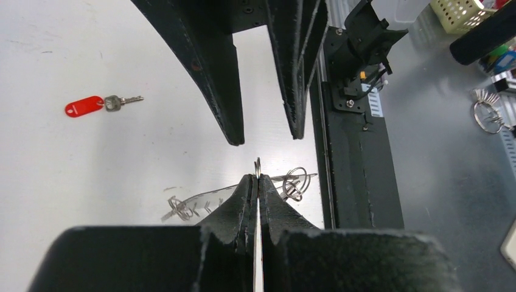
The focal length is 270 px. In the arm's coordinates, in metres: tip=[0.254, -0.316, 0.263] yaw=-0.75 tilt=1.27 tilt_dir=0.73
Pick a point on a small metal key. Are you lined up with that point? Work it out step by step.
Small metal key: pixel (113, 103)
Going straight down, the gripper lands at: (211, 222)
Error right in the picture ≈ -0.153 m
Error up in the picture ≈ 0.161 m
Picture right, in the arm's axes = (cos(yaw), sin(yaw)) = (cos(-0.75), sin(-0.75)) = (0.732, -0.682)
Picture up, in the arm's axes = (-sin(yaw), cos(yaw)) = (0.682, 0.732)
Move = error right · picture right + error up · picture up = -0.153 · (0.732, -0.682) + 0.161 · (0.682, 0.732) = (-0.002, 0.222) m
Goal = tip + move = (0.254, -0.316) + (-0.002, 0.222) = (0.252, -0.094) m
Distance to move = √((-0.002)² + 0.222²) = 0.222 m
Lined up (within 0.02 m)? 0.222 ≥ 0.02, so no
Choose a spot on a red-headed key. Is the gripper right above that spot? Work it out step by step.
Red-headed key: pixel (86, 106)
Going straight down, the gripper lands at: (211, 222)
Error right in the picture ≈ -0.185 m
Error up in the picture ≈ 0.150 m
Picture right, in the arm's axes = (cos(yaw), sin(yaw)) = (cos(-0.75), sin(-0.75)) = (0.732, -0.682)
Picture up, in the arm's axes = (-sin(yaw), cos(yaw)) = (0.682, 0.732)
Move = error right · picture right + error up · picture up = -0.185 · (0.732, -0.682) + 0.150 · (0.682, 0.732) = (-0.033, 0.236) m
Goal = tip + move = (0.254, -0.316) + (-0.033, 0.236) = (0.221, -0.080) m
Distance to move = √((-0.033)² + 0.236²) = 0.238 m
Lined up (within 0.02 m)? 0.238 ≥ 0.02, so no
